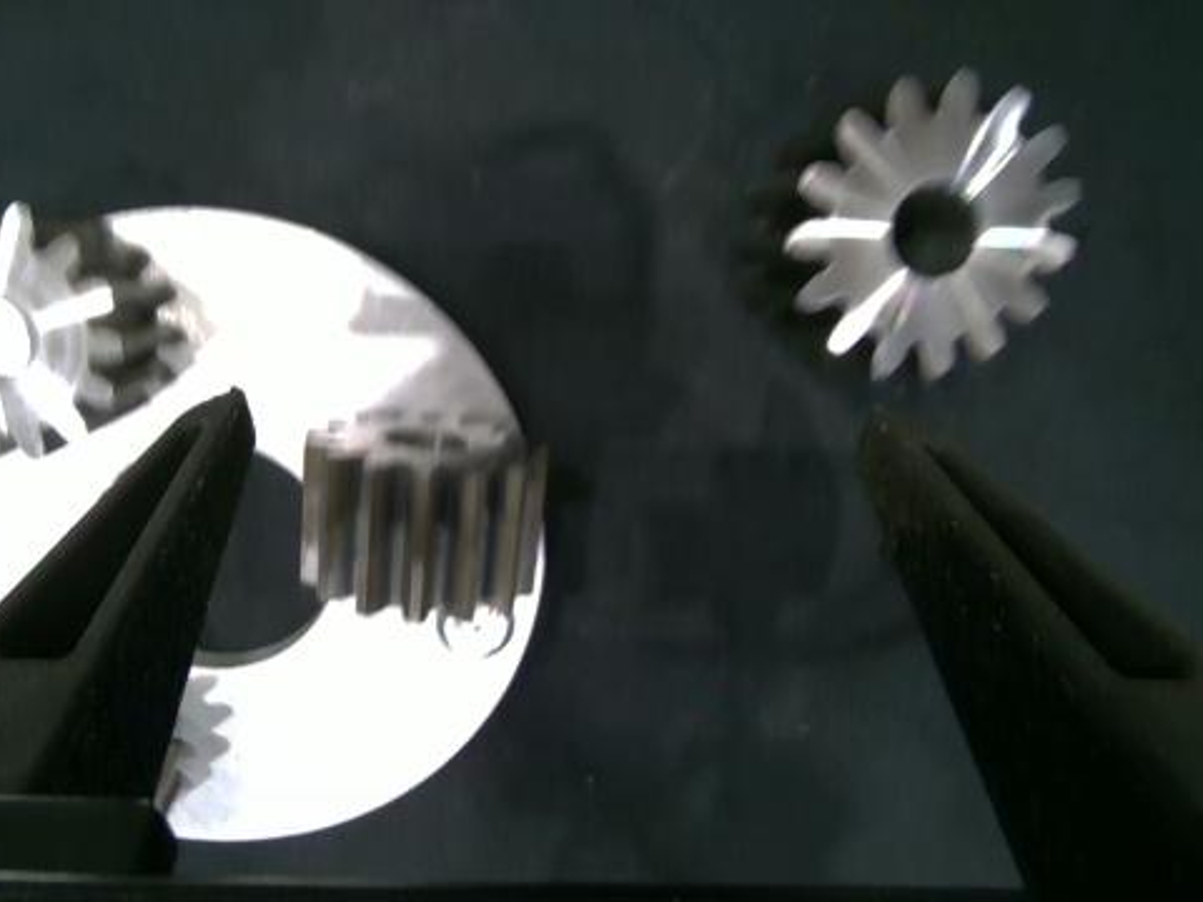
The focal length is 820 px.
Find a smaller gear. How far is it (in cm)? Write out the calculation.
Pixel: (424, 484)
Opposite edges: (304, 512), (540, 523)
Apparent size = √((540 - 304)² + (523 - 512)²) = 236 px
Physical size ≈ 3.8 cm
Depth = focal length · physical size / apparent size = 820 · 3.8 / 236 = 13.2 cm
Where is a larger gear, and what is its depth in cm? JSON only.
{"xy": [943, 176], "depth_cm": 13.5}
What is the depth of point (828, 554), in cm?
18.3
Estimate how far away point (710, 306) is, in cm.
16.8
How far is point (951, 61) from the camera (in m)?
0.159
